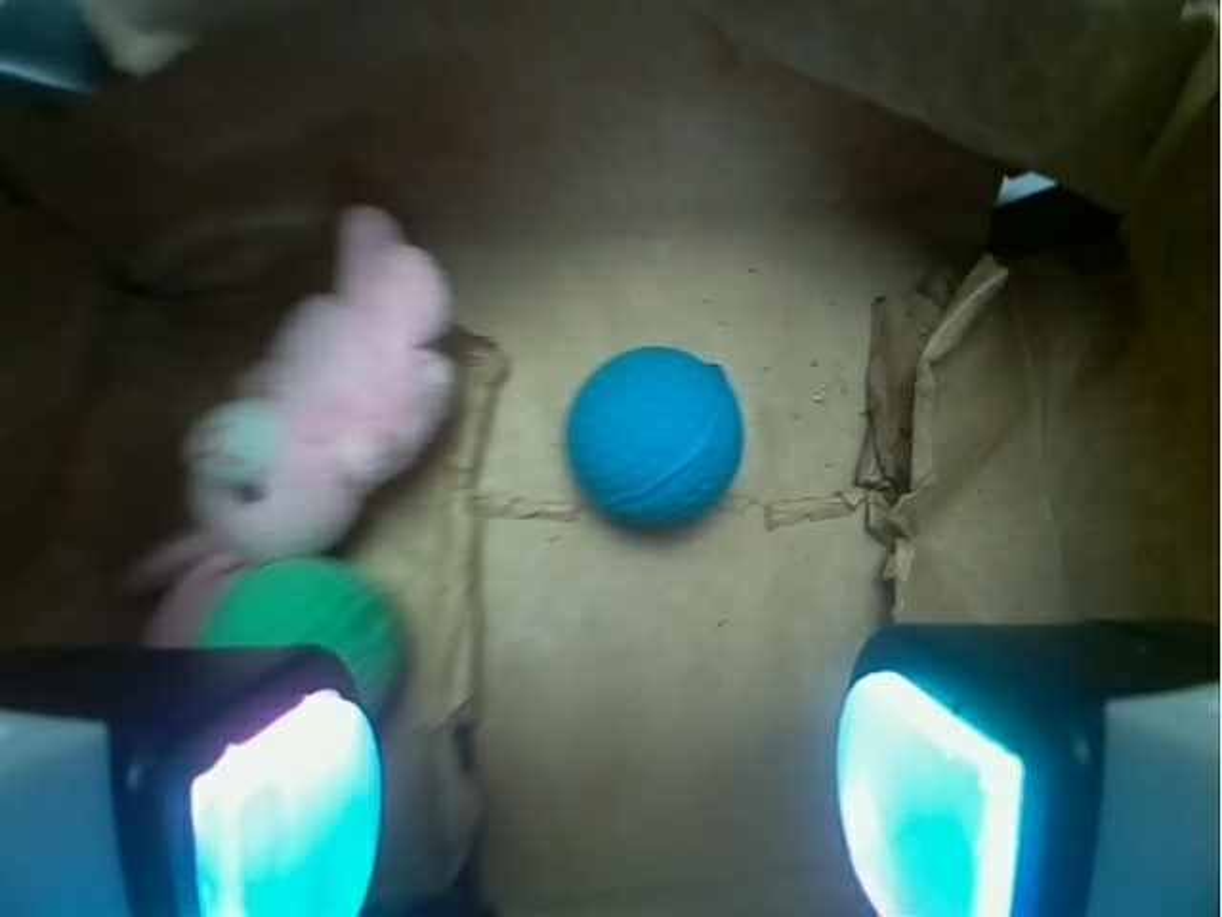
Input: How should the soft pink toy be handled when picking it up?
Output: Grip it gently around its body, since it looks soft and will squash under pressure.
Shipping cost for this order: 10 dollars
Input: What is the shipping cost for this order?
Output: The shipping cost is 10 dollars.
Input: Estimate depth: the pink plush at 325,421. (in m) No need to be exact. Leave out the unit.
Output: 0.13
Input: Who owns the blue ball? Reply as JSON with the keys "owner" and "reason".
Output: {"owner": null, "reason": "The photo can't show who owns the ball."}
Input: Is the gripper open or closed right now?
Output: The gripper is open, with a wide gap between its two fingers.
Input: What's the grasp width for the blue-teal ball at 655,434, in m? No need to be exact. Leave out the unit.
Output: 0.04
